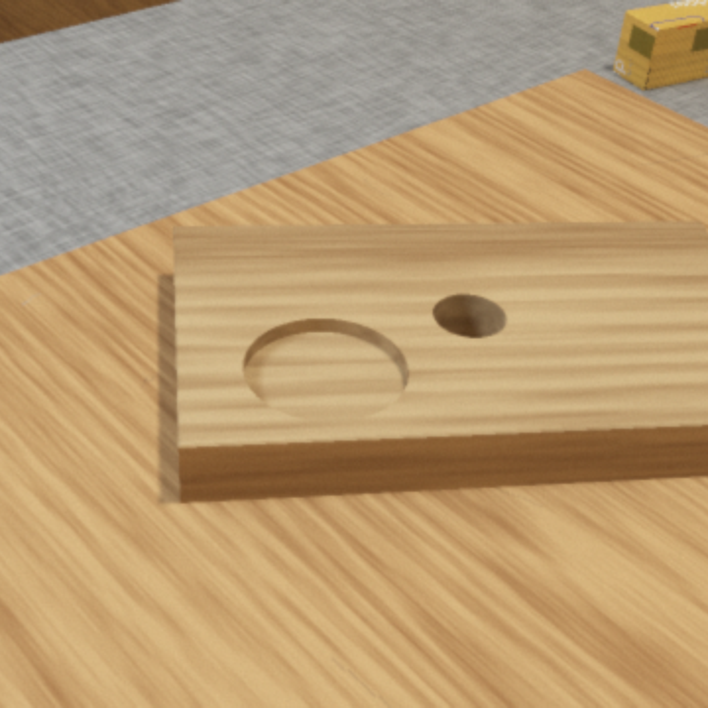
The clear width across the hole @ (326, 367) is 4.1 cm.
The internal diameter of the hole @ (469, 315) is 2.0 cm.
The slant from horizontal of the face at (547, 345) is 0°.
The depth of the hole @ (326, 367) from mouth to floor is 0.4 cm.
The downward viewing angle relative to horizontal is 38°.
